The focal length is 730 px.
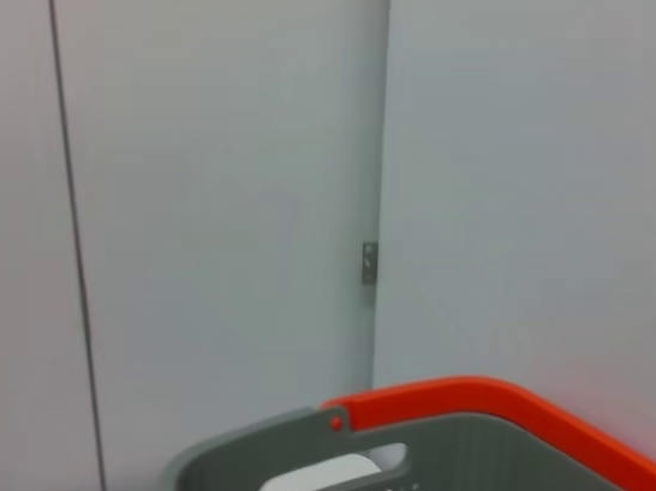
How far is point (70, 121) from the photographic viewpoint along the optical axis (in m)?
0.55

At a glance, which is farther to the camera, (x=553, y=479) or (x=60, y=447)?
(x=60, y=447)

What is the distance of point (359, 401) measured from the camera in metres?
0.46

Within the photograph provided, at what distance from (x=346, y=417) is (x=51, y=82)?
0.32 meters

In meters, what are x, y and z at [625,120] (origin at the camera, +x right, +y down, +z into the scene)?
(0.169, -0.071, 0.414)

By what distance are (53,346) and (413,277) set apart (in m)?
0.31

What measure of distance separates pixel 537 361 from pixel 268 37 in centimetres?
32.5

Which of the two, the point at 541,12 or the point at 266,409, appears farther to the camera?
the point at 266,409

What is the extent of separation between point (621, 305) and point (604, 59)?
0.14 m

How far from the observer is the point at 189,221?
0.61 metres

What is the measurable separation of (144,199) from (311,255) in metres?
0.16

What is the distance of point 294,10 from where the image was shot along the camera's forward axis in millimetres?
590

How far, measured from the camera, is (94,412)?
62.5 centimetres

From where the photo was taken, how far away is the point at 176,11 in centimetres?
55.3

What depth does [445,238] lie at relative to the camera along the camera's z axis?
591mm

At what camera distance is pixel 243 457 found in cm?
42.4

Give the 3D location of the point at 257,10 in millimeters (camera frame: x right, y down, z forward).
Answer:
(-55, -184, 578)

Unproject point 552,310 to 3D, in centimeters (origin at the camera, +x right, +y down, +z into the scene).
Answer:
(15.1, 4.4, 48.7)

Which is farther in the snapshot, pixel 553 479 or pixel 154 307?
pixel 154 307

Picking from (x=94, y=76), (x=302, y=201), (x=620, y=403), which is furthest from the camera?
(x=302, y=201)

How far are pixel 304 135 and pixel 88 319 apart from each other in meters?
0.24

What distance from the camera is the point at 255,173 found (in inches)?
24.35

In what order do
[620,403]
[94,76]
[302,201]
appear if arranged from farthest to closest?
[302,201]
[94,76]
[620,403]
